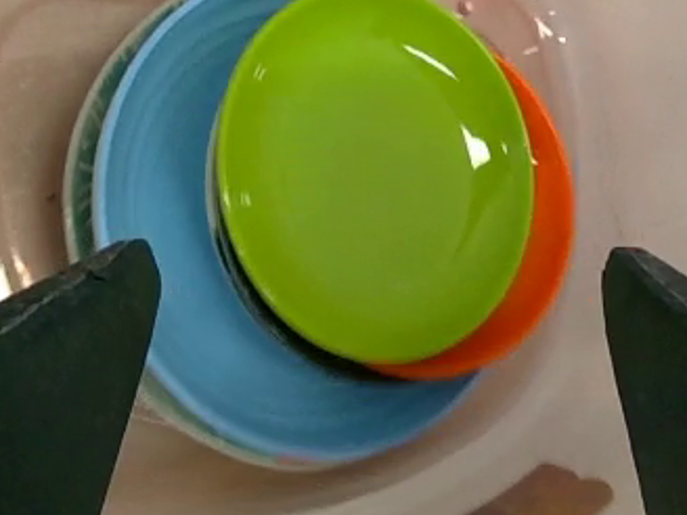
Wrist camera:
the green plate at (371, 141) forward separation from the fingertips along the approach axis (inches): 5.5
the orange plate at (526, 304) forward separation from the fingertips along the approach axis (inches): 4.0
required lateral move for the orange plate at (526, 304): right
